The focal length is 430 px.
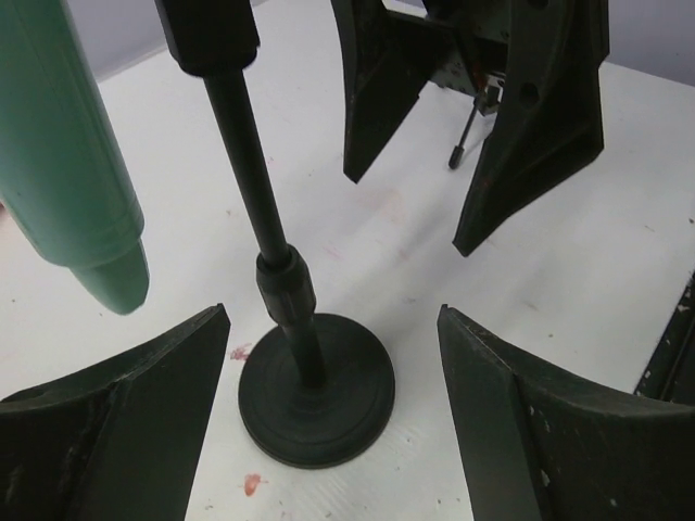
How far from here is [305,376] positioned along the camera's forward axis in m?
0.276

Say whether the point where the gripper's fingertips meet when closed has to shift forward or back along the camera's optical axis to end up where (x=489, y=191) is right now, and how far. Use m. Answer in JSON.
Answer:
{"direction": "forward", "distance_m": 0.035}

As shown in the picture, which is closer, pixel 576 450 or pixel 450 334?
pixel 576 450

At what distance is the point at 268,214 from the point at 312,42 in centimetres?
54.3

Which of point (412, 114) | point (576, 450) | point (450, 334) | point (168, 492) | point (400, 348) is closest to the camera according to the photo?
point (576, 450)

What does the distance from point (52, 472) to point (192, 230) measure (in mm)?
359

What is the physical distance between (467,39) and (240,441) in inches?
10.84

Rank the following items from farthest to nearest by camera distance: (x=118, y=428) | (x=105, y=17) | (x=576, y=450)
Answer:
(x=105, y=17), (x=118, y=428), (x=576, y=450)

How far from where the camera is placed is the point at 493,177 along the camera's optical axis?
0.180m

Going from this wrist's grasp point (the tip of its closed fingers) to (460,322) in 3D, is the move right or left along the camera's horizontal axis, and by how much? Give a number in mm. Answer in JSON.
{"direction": "right", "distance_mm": 39}

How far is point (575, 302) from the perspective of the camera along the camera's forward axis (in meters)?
0.333

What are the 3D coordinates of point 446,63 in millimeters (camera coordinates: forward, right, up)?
(231, 53, 111)

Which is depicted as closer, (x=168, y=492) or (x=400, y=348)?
(x=168, y=492)

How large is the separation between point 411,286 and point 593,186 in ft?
0.707

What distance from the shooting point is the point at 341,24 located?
219 millimetres

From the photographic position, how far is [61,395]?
0.075 meters

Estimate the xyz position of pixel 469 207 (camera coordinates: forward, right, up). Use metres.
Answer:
(0.192, 0.054, 0.026)

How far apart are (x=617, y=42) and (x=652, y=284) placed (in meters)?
0.381

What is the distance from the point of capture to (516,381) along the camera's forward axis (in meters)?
0.084

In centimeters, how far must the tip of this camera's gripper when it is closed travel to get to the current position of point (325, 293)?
20.2

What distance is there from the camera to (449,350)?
0.136 m

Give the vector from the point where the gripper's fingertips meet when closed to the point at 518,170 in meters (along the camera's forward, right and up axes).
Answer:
(0.036, 0.080, 0.060)

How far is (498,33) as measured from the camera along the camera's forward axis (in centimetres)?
18.6

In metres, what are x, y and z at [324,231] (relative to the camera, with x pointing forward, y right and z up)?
(0.391, -0.024, 0.031)

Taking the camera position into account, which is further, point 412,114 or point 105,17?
point 105,17

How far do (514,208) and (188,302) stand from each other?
0.267 m

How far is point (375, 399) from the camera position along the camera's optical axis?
11.29 inches
